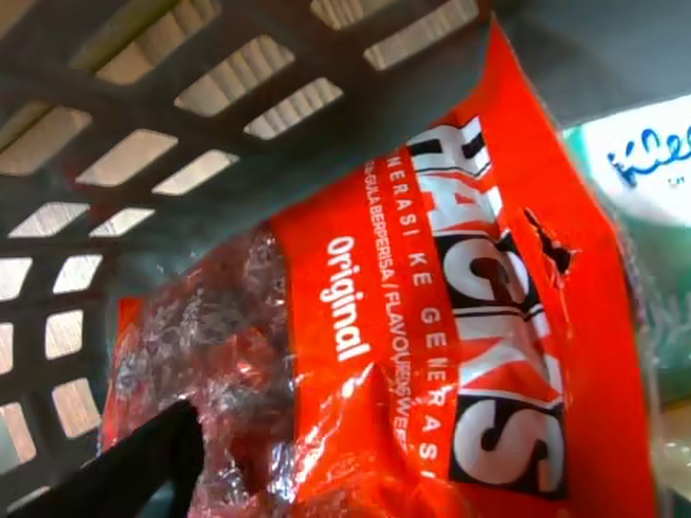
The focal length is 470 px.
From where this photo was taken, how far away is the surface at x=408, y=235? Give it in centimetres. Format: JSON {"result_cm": 9.6}
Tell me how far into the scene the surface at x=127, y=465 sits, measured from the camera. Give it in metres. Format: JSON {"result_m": 0.069}
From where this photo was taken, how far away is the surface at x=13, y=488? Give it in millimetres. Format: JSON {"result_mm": 157}
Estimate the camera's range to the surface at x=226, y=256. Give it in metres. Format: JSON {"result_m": 0.123}
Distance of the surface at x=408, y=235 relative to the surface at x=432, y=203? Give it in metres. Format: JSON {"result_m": 0.009}
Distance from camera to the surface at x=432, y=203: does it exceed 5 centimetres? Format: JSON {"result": true}
